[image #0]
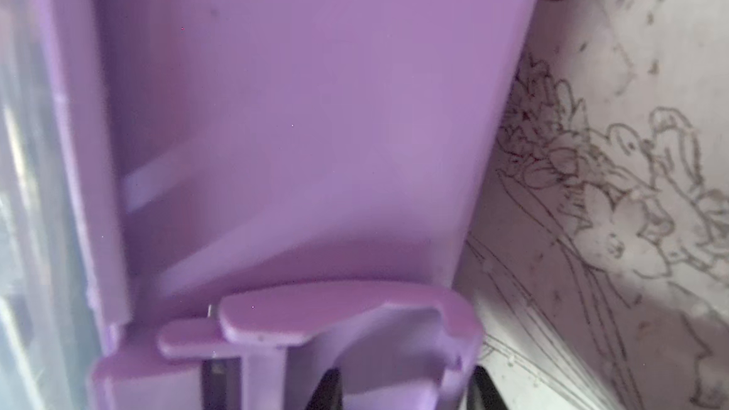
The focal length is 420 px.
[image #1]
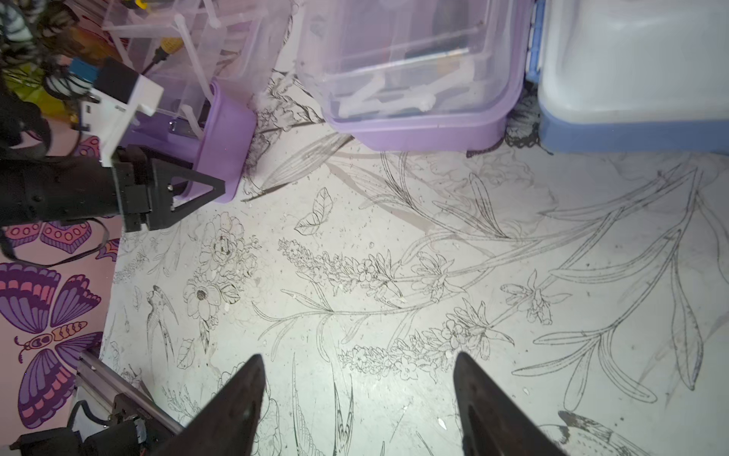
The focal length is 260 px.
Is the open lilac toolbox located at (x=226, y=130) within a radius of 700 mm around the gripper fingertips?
Yes
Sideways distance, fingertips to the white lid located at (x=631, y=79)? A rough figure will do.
Right by 134 mm
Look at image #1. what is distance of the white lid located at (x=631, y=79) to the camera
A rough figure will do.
Roughly 127 mm
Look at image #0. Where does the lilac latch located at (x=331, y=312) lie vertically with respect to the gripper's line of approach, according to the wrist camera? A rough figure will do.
Up by 29 mm
